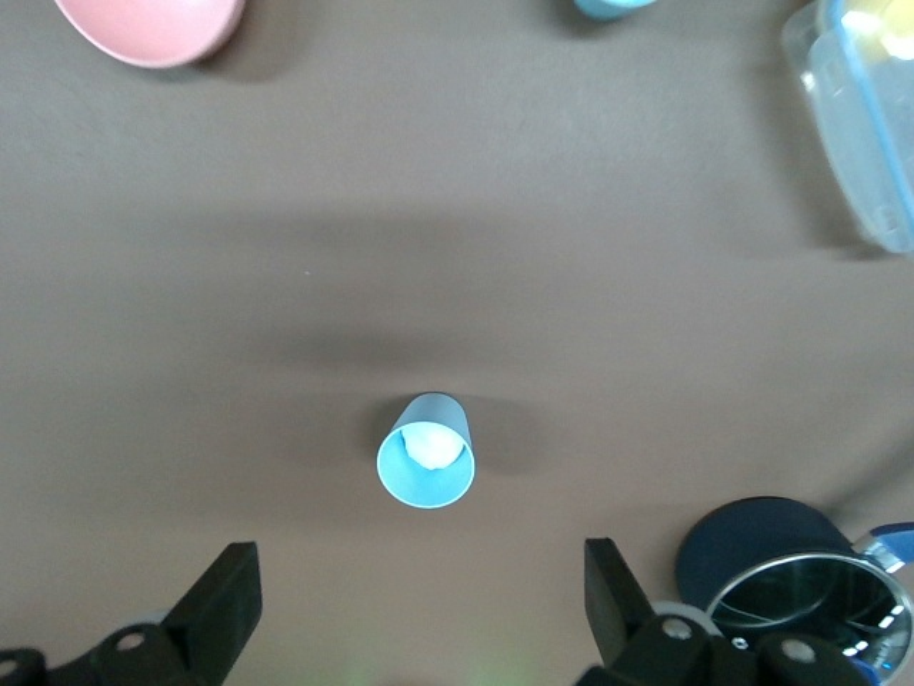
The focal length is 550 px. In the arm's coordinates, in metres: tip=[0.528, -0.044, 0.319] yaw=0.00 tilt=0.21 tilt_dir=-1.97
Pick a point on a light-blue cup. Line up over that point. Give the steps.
Light-blue cup: at (446, 485)
Spot straight below the gripper: (474, 300)
Error right in the image ≈ -0.022 m
Error up in the image ≈ -0.145 m
Image right, in the arm's axes = (cos(yaw), sin(yaw)) = (cos(0.00), sin(0.00)) = (1.000, 0.000)
Image up, in the arm's axes = (-sin(yaw), cos(yaw)) = (0.000, 1.000)
Move = error right × image right + error up × image up = -0.022 × (1.000, 0.000) + (-0.145) × (0.000, 1.000) = (-0.022, -0.145) m
New position = tip + move = (0.528, -0.044) + (-0.022, -0.145) = (0.506, -0.189) m
Distance to move = √((-0.022)² + (-0.145)²) = 0.147 m
Lined up before moving (within 0.02 m)? 0.147 ≥ 0.02, so no
